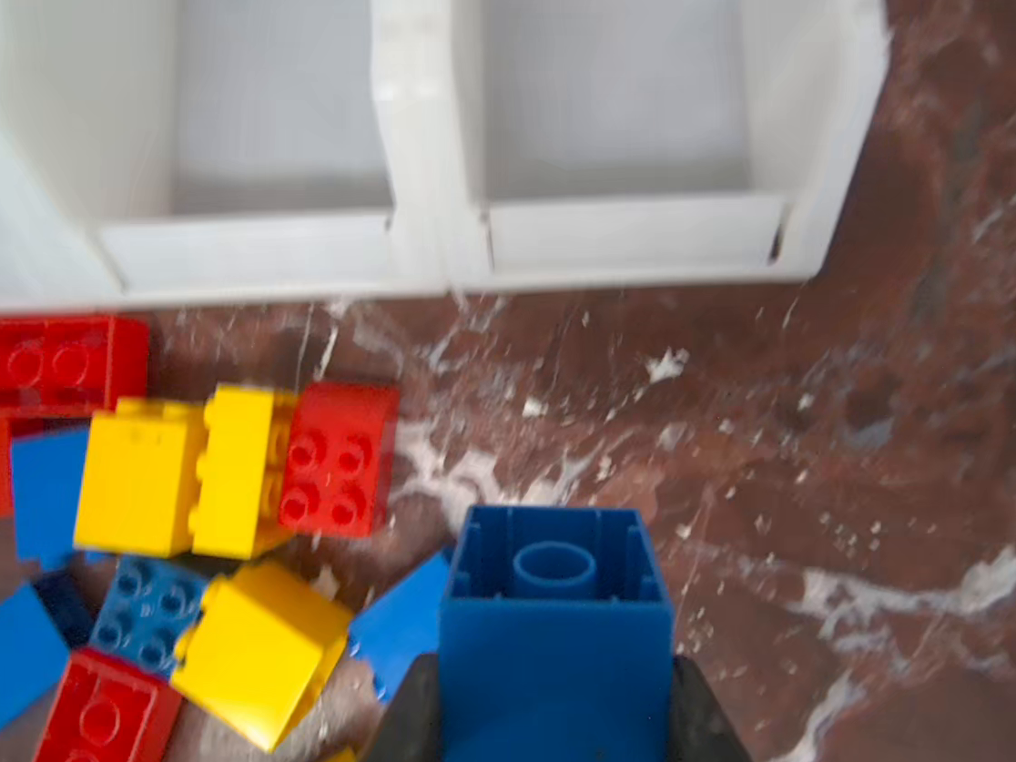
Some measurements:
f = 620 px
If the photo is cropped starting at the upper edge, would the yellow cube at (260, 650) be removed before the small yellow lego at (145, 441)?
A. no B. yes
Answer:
A
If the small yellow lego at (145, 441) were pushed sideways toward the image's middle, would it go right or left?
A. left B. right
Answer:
B
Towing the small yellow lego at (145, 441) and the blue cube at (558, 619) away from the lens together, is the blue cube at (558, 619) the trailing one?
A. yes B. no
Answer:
A
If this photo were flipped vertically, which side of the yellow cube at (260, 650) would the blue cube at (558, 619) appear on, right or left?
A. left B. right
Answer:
B
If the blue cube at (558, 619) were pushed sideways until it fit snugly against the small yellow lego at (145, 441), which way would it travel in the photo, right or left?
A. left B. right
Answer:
A
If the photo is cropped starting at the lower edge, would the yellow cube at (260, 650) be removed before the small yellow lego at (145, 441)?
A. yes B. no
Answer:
A
